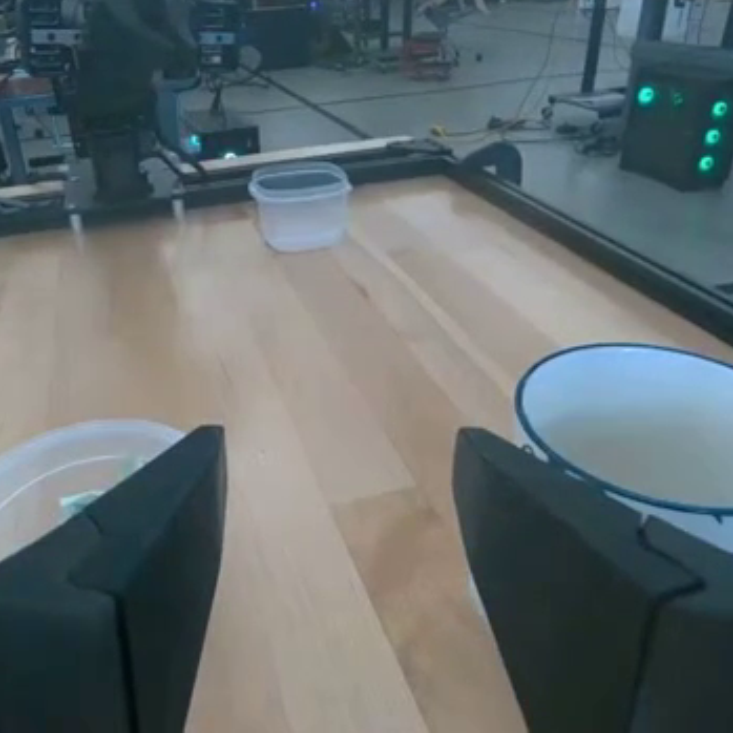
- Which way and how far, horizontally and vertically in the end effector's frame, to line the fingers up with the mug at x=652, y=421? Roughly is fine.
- Go 121 mm right and 49 mm down.
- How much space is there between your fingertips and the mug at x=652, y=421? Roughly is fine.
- The gap is 176 mm.
